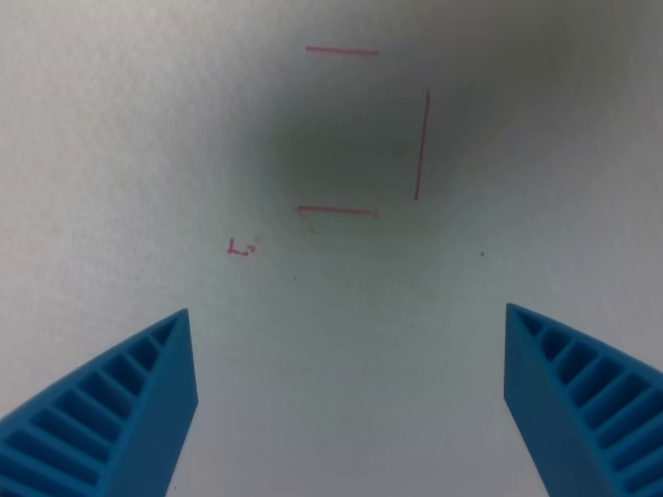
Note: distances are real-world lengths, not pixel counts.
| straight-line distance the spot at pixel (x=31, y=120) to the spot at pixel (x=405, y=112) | 6 inches |
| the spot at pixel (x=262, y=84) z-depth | 12 inches |
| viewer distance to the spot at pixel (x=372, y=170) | 12 inches |
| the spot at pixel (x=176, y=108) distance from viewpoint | 12 inches |
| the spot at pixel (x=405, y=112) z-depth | 12 inches |
